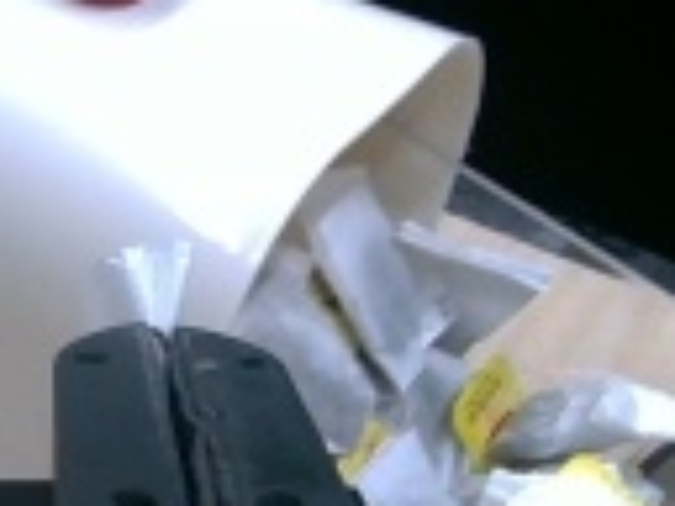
Question: Distance from the point at x=614, y=308 to the point at x=535, y=440?
1: 37.4 cm
2: 8.9 cm
3: 4.4 cm
4: 18.3 cm
Answer: 3

Question: Which of the point at x=123, y=55 and the point at x=424, y=208 is at the front, depth-wise?
1: the point at x=123, y=55
2: the point at x=424, y=208
Answer: 1

Question: Compute the depth of the point at x=350, y=250 in camera coordinates.
1: 29.6 cm
2: 56.8 cm
Answer: 1

Question: Tell me the distance from the camera to the point at x=535, y=440.
1: 30.4 cm
2: 60.3 cm
Answer: 1

Question: How long would a straight line from the point at x=350, y=250 to the point at x=97, y=466 be?
1: 35.3 cm
2: 21.0 cm
Answer: 2

Question: Which is closer to the camera if you compare the point at x=614, y=308 and the point at x=97, y=424?
1: the point at x=97, y=424
2: the point at x=614, y=308
Answer: 1

